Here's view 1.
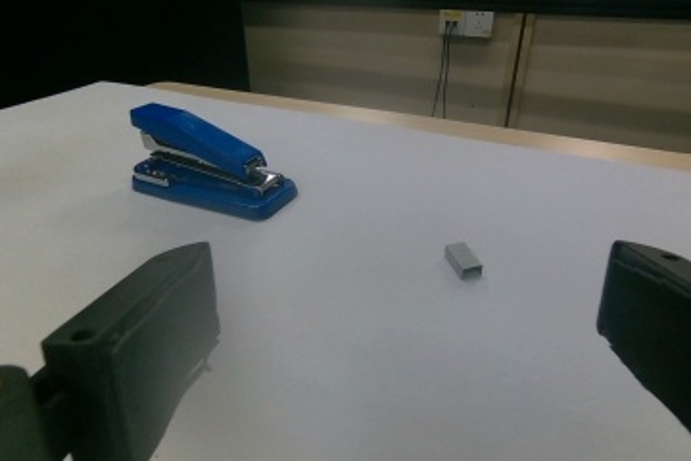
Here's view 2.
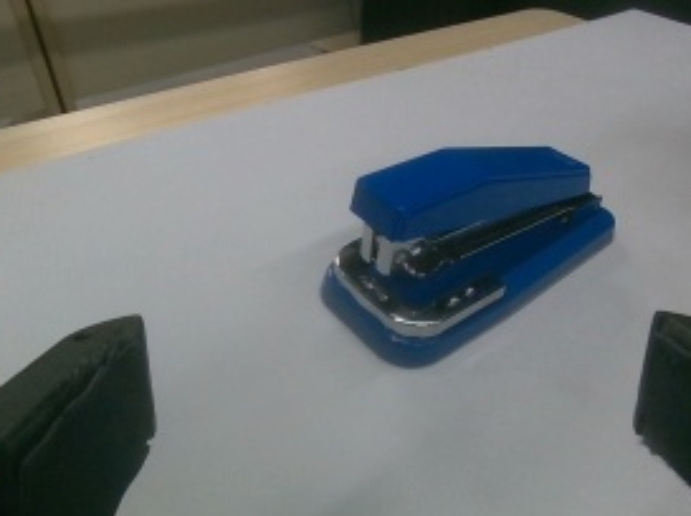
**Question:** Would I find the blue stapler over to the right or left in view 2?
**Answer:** right

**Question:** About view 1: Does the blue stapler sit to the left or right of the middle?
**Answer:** left

